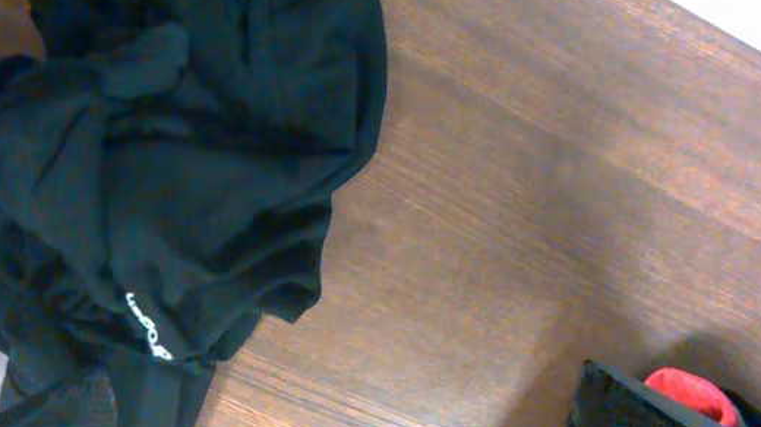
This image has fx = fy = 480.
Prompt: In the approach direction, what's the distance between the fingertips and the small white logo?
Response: 14 centimetres

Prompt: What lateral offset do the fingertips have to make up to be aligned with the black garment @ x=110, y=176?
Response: 12 centimetres to the left

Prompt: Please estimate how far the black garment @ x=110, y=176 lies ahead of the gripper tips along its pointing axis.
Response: 15 centimetres

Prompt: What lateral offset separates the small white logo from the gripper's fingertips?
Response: 11 centimetres to the left

